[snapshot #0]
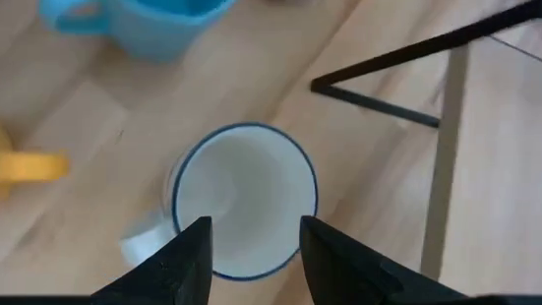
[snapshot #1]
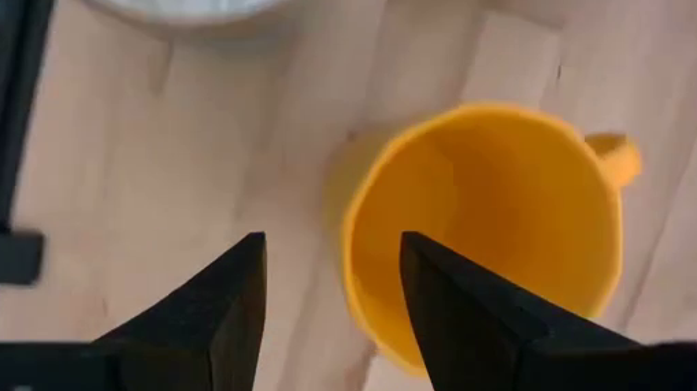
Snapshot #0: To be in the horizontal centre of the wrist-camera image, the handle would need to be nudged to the right.
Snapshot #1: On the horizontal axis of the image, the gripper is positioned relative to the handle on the left.
